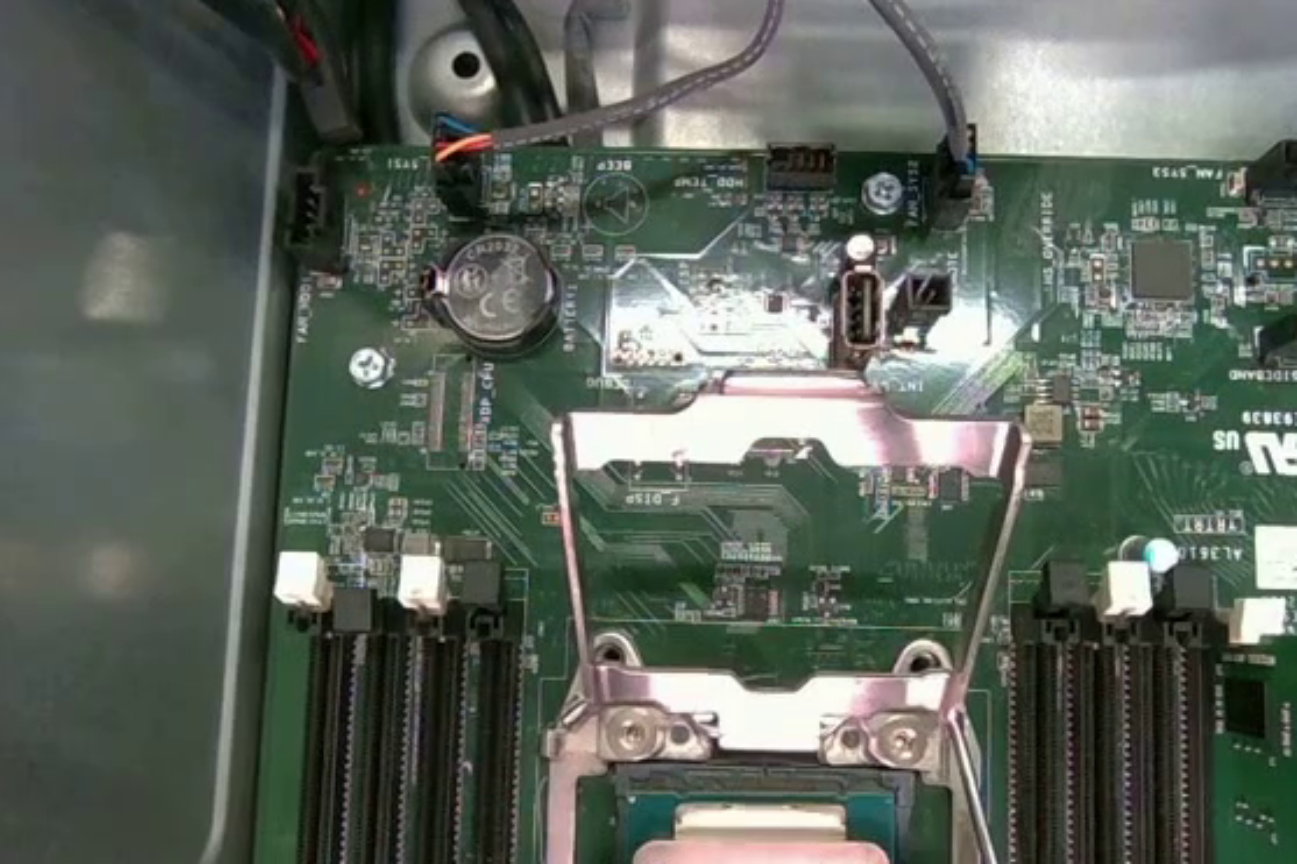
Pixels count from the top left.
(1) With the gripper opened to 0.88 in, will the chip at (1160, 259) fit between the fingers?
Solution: Yes.
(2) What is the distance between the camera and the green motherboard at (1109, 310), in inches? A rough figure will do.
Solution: 7 in.
